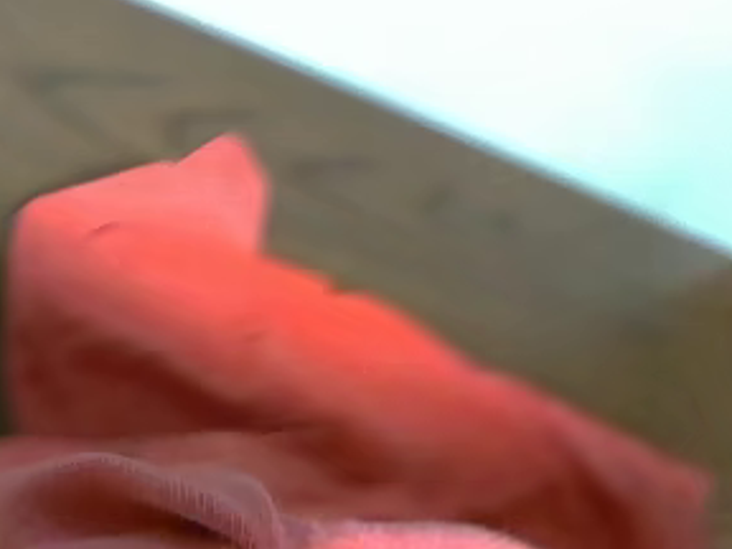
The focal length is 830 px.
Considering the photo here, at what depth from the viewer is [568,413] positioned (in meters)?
0.65

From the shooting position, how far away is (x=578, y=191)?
88.1 cm

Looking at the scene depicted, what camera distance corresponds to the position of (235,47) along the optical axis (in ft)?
2.02

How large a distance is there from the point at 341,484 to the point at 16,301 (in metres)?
0.21

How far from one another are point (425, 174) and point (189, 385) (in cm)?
33.5

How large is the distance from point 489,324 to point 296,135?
216 mm

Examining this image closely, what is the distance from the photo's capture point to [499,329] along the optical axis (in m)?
0.69

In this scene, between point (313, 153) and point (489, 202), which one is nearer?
point (313, 153)

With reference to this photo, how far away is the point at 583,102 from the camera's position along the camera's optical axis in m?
0.75

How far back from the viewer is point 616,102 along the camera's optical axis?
75.9cm

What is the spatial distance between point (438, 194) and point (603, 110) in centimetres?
16.9

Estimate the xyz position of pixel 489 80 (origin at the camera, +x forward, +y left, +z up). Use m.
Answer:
(0.703, -0.094, 0.155)

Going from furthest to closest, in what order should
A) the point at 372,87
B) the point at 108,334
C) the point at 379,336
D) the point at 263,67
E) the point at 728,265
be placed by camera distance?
the point at 728,265, the point at 372,87, the point at 263,67, the point at 379,336, the point at 108,334

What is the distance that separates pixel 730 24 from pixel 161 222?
47.2cm

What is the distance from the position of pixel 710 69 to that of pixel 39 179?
0.56m

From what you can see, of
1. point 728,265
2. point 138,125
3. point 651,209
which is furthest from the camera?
point 728,265

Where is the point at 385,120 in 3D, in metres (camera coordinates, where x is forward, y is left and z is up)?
(0.705, -0.012, 0.126)

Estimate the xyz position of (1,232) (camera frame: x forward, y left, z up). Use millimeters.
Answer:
(419, 196, 23)

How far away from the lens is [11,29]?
0.48 m

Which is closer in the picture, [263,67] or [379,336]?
[379,336]

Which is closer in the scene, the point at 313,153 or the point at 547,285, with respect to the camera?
the point at 313,153

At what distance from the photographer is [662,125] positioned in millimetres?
803

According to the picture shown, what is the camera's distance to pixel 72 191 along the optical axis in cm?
45.8
